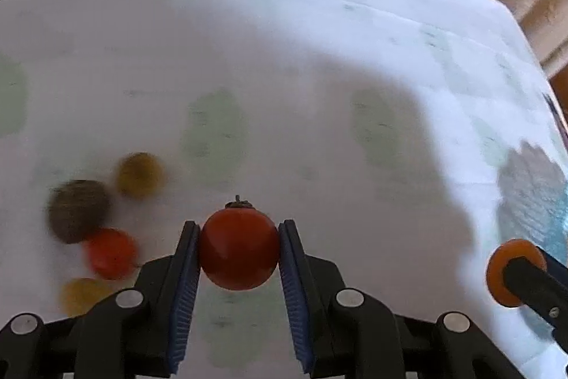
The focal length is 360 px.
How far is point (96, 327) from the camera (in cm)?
6.3
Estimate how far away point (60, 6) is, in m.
0.250
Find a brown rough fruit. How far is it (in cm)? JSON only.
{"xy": [81, 203], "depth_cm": 15.8}
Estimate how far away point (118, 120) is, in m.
0.216
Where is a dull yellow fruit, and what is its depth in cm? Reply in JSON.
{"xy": [142, 175], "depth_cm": 18.4}
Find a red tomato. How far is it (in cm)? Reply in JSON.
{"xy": [237, 245], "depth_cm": 10.8}
